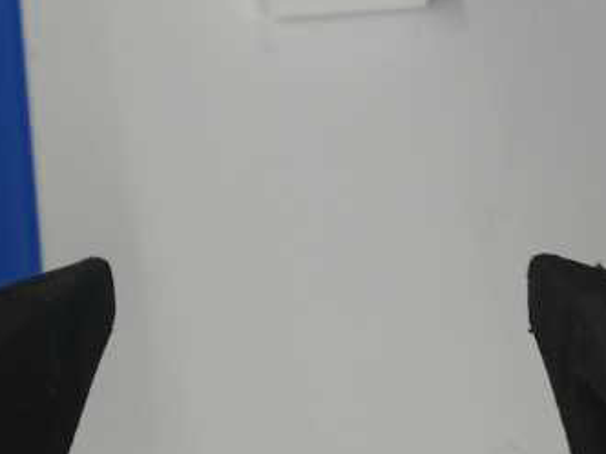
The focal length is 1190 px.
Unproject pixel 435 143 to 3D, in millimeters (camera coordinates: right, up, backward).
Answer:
(43, 27, -386)

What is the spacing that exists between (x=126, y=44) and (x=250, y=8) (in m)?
0.044

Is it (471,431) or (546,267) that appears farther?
(471,431)

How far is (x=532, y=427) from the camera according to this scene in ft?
1.145

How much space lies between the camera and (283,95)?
391 millimetres

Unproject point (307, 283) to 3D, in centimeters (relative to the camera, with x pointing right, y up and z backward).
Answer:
(0.1, -1.7, -36.4)

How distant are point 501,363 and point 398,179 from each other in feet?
0.223

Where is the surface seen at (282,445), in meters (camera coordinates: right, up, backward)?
(-0.006, -0.063, -0.344)

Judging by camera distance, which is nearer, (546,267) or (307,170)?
(546,267)

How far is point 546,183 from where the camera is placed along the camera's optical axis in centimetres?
38.2

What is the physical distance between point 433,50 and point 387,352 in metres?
0.109

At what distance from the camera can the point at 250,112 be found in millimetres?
388

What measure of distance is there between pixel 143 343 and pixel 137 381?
0.47 inches

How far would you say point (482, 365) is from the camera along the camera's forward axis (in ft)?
1.168

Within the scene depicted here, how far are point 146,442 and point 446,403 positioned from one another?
8.8 centimetres

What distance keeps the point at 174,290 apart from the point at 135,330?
1.7cm

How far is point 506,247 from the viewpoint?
37.3 centimetres

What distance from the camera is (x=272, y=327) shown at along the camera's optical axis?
358 mm

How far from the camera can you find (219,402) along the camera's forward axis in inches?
13.70

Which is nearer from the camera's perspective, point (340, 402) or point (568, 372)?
point (568, 372)

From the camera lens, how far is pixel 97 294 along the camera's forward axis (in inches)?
5.83
